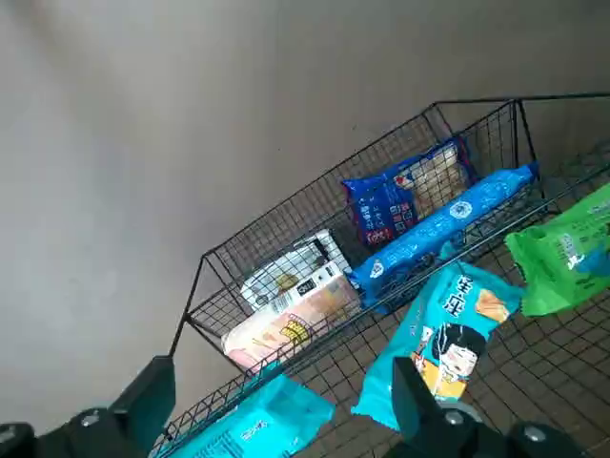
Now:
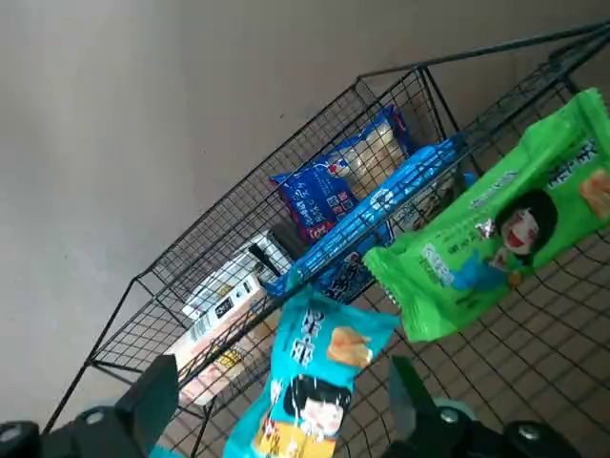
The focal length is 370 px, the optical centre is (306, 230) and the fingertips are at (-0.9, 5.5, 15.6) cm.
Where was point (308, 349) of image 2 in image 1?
[460, 303]
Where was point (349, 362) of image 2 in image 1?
[491, 316]
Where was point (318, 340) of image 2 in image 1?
[468, 297]
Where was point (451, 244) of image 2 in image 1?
[583, 235]
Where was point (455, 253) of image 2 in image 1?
[585, 242]
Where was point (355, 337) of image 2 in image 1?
[496, 298]
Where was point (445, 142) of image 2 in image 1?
[522, 168]
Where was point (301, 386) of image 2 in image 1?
[448, 333]
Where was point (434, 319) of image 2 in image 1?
[549, 297]
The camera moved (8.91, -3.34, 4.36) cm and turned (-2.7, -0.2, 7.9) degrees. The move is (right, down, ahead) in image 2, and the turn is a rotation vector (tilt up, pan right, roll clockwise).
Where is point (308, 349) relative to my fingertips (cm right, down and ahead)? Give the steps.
Same point in image 1: (460, 303)
Lens distortion: small
Corrected for the turn = (460, 303) rotated by (2.7, 0.2, -7.9) degrees = (468, 263)
Parallax in x = 468 - 308 = 160 px
Pixels from centre = 468 - 306 = 162 px
Depth = (focal length * move right - pixels from centre * move ahead) / parallax = (370 * 8.91 - 162 * 4.36) / 160 = (3296.7 - 706.32) / 160 = 2590.38 / 160 = 16.2 cm
Right of the camera = (x - centre x) * depth / focal length = (308 - 306) * 16.2 / 370 = 0.1 cm
Down from the camera = (y - centre y) * depth / focal length = (349 - 230) * 16.2 / 370 = 5.2 cm
Offset = (right, down, depth) - fingertips = (0.1, 5.2, 16.2) - (-0.9, 5.5, 15.6) = (1.0, -0.3, 0.6) cm
Is that point where the fingertips would close? maybe
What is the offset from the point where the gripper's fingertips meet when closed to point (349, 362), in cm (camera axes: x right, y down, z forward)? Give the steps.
Same point in image 1: (491, 316)
Lens distortion: small
Corrected for the turn = (491, 316) rotated by (2.7, 0.2, -7.9) degrees = (500, 272)
Parallax in x = 500 - 349 = 151 px
Pixels from centre = 500 - 306 = 194 px
Depth = (focal length * move right - pixels from centre * move ahead) / parallax = (370 * 8.91 - 194 * 4.36) / 151 = (3296.7 - 845.84) / 151 = 2450.86 / 151 = 16.2 cm
Right of the camera = (x - centre x) * depth / focal length = (349 - 306) * 16.2 / 370 = 1.9 cm
Down from the camera = (y - centre y) * depth / focal length = (362 - 230) * 16.2 / 370 = 5.8 cm
Offset = (right, down, depth) - fingertips = (1.9, 5.8, 16.2) - (-0.9, 5.5, 15.6) = (2.8, 0.3, 0.6) cm
Is that point where the fingertips would close? maybe
